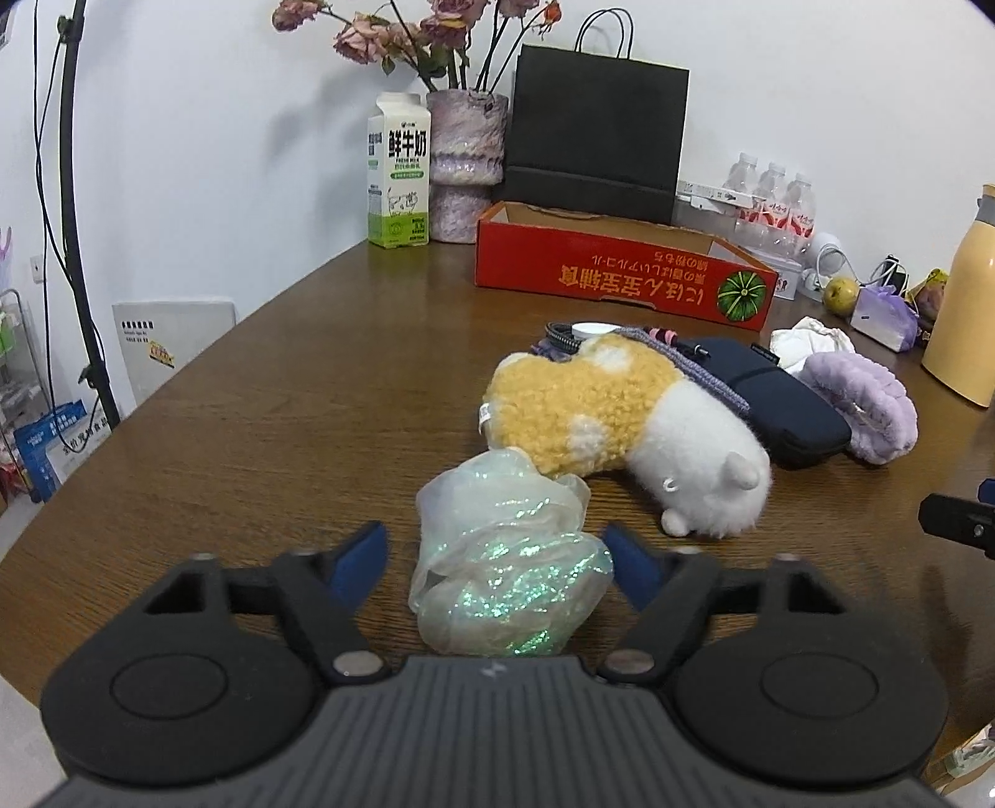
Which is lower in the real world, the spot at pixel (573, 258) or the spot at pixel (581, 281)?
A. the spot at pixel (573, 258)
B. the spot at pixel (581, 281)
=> B
